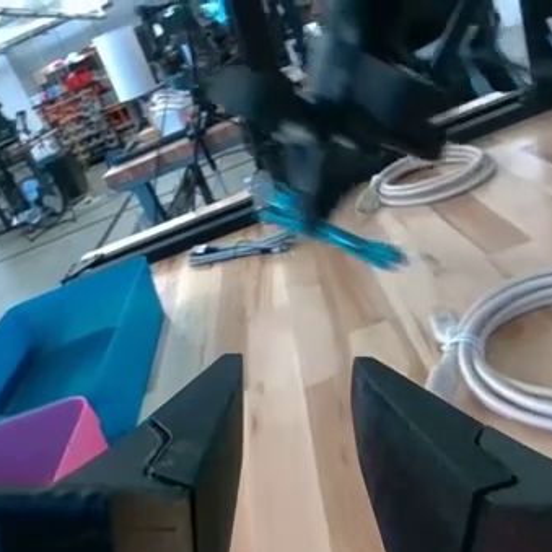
[request] How long is a straight line from the fingertips to the pink bin at (25, 450)? [cm] Round it. Tell me briefly.
[reply] Around 35 cm, I'd say.
